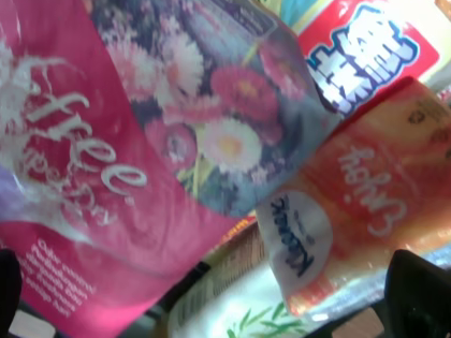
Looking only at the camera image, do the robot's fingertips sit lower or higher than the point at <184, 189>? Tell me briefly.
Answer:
In the camera image, the robot's fingertips appear lower than the point at <184, 189>.
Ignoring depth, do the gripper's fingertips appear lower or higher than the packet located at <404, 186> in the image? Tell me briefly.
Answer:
In the image, the gripper's fingertips appear lower than the packet located at <404, 186>.
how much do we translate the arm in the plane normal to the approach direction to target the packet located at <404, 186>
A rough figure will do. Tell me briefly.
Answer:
63 millimetres to the right and 16 millimetres up.
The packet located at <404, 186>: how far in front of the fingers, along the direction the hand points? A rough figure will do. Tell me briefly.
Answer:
Approx. 17 millimetres.
